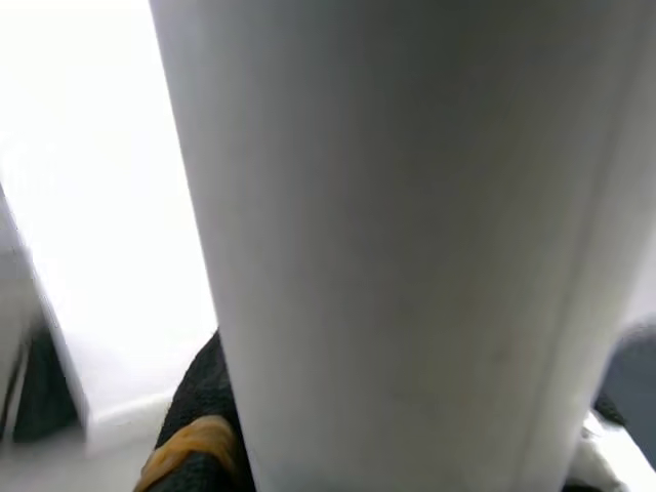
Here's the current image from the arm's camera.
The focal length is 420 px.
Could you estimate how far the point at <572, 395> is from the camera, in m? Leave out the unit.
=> 0.063
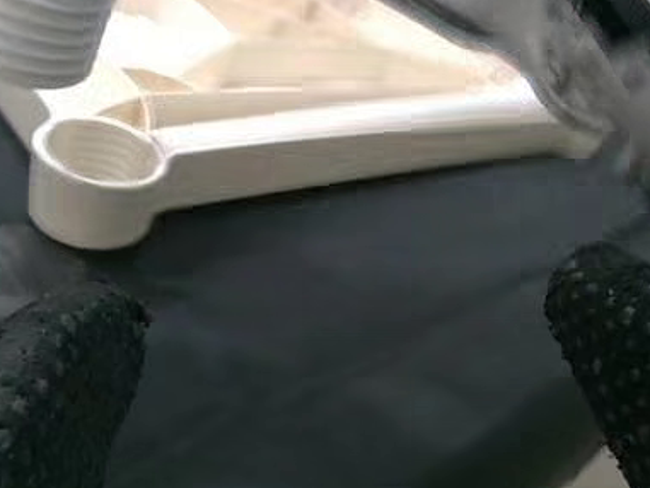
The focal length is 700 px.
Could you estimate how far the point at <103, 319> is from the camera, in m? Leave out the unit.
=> 0.086
